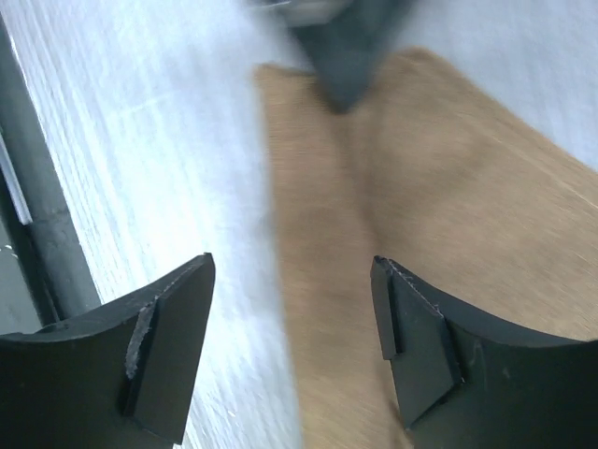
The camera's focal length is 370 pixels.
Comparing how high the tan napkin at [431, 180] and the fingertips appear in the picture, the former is higher.
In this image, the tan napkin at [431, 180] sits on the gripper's right.
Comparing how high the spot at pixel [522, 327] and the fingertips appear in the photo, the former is lower.
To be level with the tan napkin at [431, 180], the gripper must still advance 6 cm.
